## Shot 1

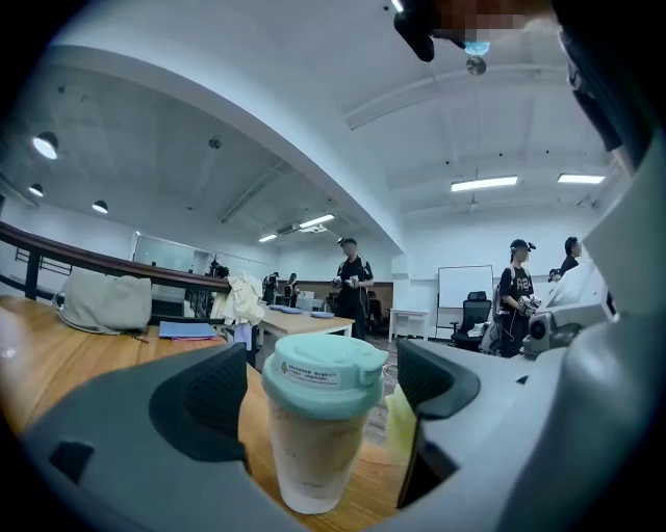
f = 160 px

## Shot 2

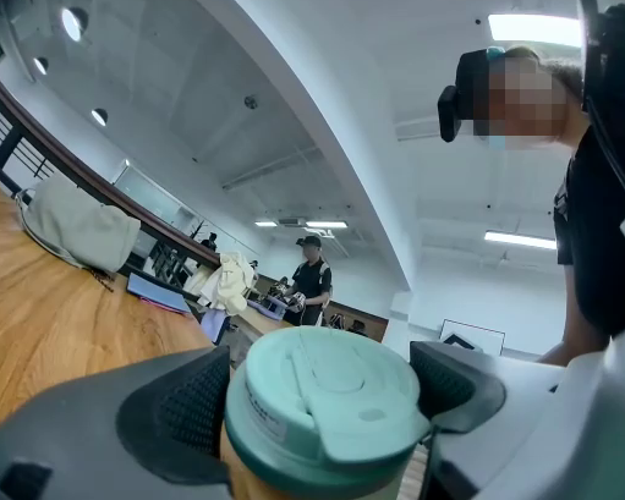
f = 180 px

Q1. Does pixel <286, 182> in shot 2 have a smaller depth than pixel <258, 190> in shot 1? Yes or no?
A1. no

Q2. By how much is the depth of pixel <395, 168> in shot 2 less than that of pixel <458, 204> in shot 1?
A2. 0.78 meters

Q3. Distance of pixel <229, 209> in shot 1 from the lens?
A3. approximately 4.27 meters

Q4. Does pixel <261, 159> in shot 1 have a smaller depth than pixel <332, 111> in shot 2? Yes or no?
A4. no

